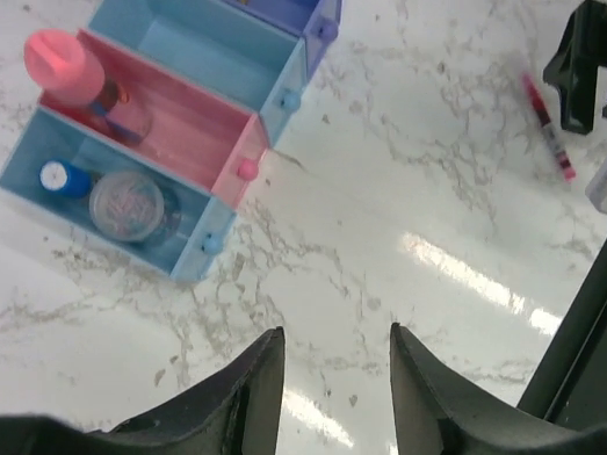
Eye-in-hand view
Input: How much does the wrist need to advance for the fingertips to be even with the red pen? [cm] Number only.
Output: 34.8
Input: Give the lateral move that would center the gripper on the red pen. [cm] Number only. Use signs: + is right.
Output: +19.5
